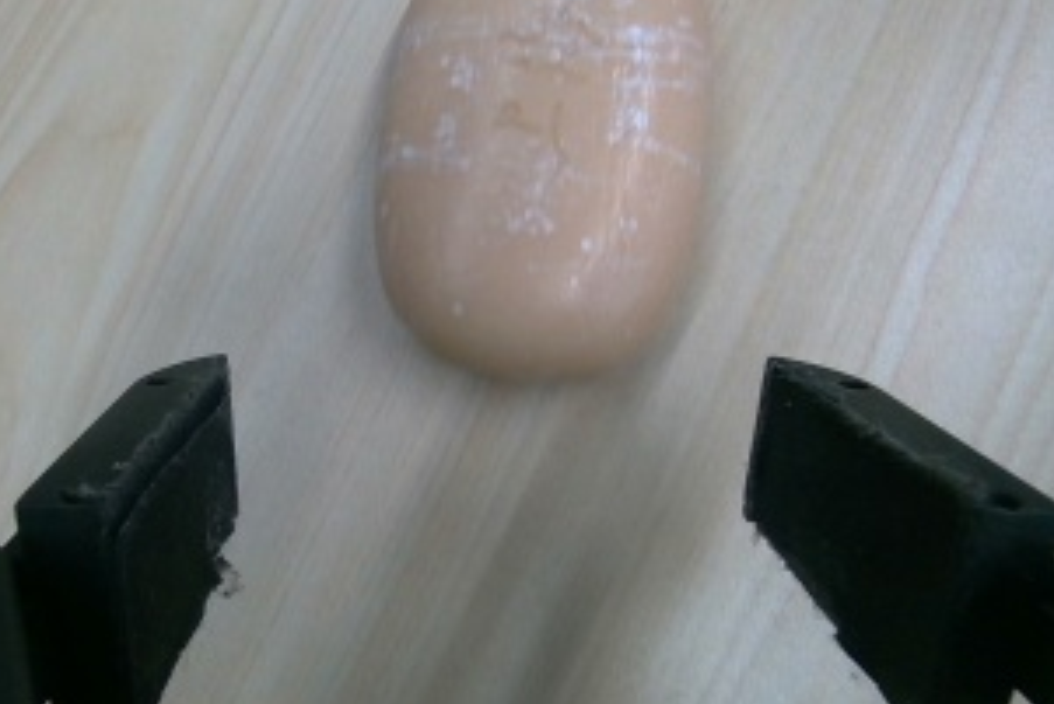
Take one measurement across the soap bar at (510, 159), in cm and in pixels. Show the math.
Real size ≈ 5.6 cm
Edge pixels: (379, 159), (705, 159)
Apparent size = 705 - 379 = 326 px
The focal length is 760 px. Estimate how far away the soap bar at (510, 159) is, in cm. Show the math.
Distance = focal length * real size / apparent size = 760 * 5.6 / 326 = 13.1 cm
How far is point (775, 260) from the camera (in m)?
0.146
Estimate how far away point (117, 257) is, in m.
0.163
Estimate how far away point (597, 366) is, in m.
0.131
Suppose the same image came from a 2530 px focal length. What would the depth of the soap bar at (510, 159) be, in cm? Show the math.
Distance = focal length * real size / apparent size = 2530 * 5.6 / 326 = 43.5 cm
